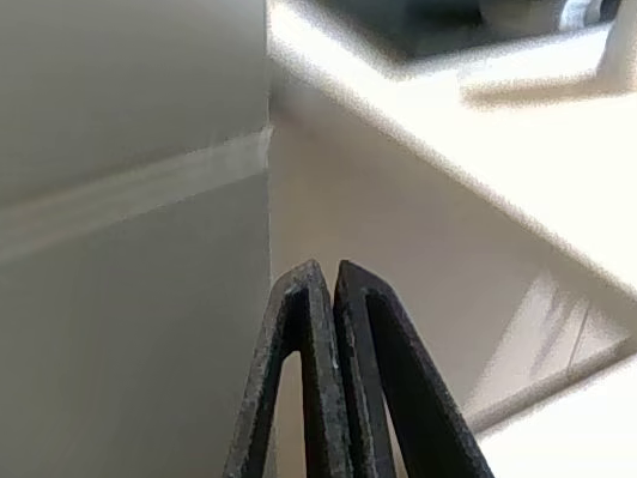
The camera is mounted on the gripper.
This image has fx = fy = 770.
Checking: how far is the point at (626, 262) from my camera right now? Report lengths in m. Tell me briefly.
I'd say 0.44m.

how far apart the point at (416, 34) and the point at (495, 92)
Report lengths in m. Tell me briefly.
Roughly 0.10m.

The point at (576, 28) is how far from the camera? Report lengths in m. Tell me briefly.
It's about 0.70m away.

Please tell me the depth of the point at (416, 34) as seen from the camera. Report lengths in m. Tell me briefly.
I'd estimate 0.68m.

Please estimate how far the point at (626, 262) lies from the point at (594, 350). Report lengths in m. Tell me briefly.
I'd say 1.13m.

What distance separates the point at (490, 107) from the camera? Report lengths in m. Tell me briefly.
0.59m from the camera.

